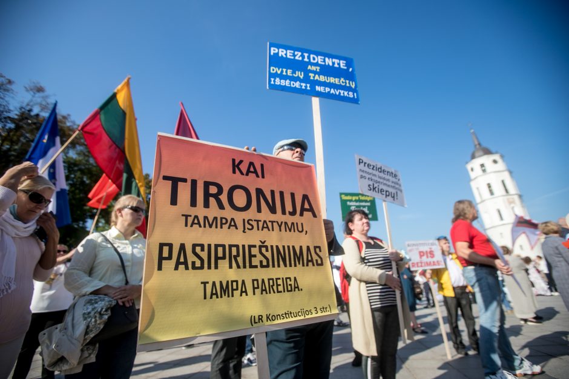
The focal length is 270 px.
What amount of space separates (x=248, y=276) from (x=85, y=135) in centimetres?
535

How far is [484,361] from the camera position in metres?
2.92

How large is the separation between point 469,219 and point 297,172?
9.14 feet

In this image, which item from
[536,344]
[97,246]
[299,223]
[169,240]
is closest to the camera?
[169,240]

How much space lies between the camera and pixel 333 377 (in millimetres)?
3740

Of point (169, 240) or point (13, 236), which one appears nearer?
point (169, 240)

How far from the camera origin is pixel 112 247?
2.25 metres

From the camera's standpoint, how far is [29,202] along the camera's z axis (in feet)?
6.86

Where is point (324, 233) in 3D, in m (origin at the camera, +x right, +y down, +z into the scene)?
(0.30, 0.32, 1.97)

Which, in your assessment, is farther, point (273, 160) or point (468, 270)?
point (468, 270)

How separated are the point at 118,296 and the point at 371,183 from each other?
325cm

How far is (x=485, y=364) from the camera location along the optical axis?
2898 mm

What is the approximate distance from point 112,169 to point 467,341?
792cm

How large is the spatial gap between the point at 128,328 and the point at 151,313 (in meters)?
1.05

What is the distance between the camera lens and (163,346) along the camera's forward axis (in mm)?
1206

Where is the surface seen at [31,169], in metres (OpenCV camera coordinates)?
(-1.94, -0.15, 2.04)

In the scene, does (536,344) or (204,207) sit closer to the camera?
(204,207)

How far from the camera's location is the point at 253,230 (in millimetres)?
1649

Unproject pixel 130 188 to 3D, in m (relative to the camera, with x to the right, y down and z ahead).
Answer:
(-3.24, -0.02, 5.60)

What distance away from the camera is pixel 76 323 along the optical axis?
70.5 inches

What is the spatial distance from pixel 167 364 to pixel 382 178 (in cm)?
486

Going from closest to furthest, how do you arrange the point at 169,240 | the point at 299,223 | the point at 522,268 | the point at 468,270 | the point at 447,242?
the point at 169,240 → the point at 299,223 → the point at 468,270 → the point at 447,242 → the point at 522,268

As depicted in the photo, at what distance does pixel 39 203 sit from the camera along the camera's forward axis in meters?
2.12
